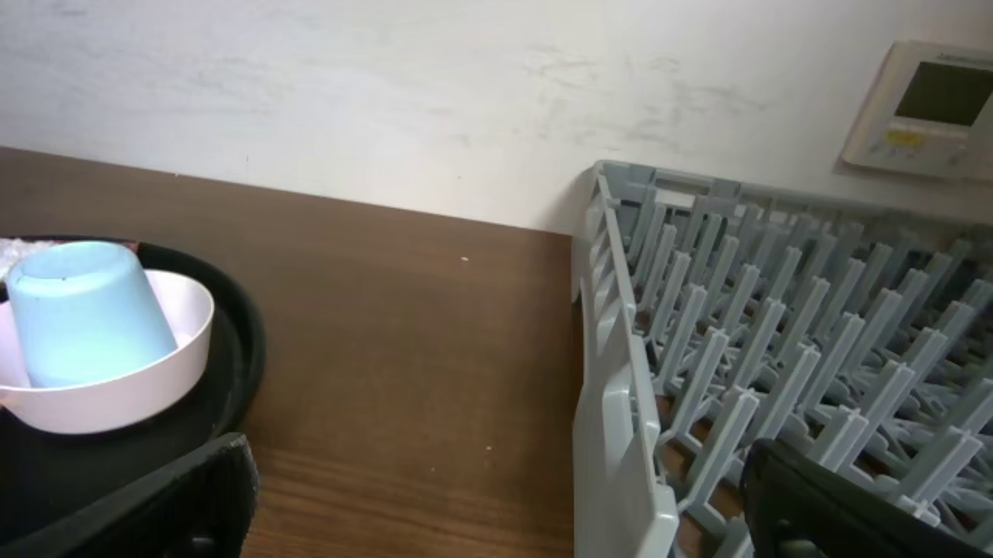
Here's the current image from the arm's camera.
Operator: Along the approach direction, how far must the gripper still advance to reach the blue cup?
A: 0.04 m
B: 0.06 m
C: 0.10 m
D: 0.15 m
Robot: D
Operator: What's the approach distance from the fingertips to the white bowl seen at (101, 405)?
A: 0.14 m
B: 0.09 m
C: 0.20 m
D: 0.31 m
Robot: A
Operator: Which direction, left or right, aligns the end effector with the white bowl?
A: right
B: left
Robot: B
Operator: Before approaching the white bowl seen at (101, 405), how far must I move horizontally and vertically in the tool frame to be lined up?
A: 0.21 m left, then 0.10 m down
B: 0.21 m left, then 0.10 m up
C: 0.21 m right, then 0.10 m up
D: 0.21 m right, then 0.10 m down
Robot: A
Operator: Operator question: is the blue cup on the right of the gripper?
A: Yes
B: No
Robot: B
